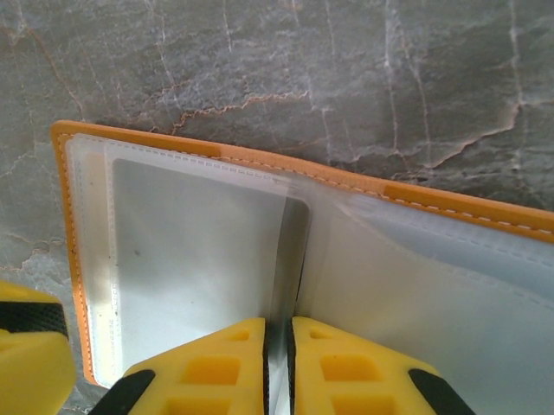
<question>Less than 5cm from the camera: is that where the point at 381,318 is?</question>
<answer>Nope</answer>
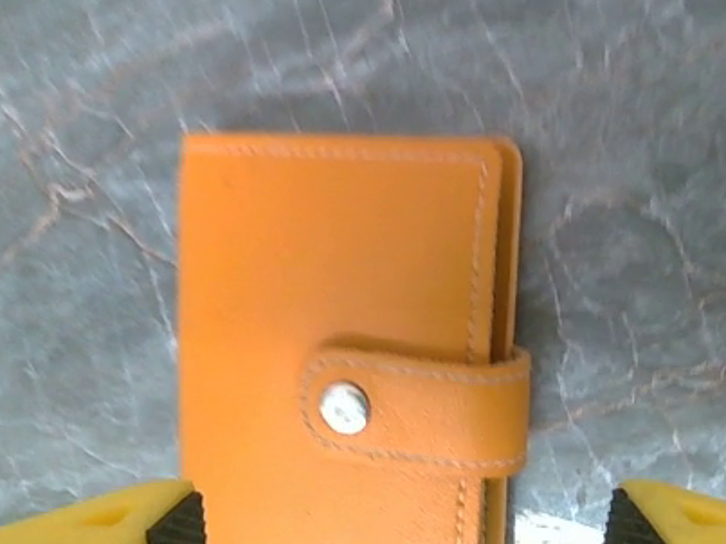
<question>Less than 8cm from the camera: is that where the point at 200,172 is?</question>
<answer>Nope</answer>
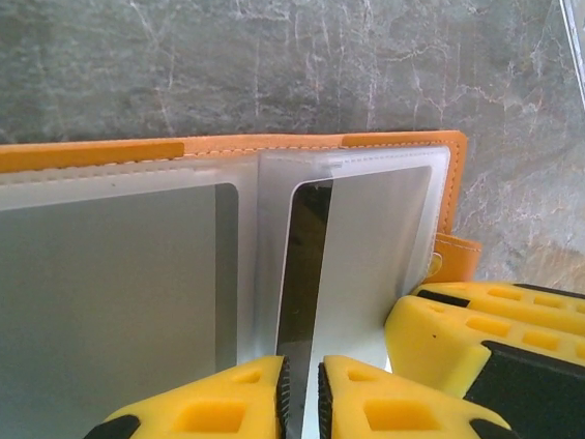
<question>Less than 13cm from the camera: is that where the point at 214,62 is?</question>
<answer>Yep</answer>
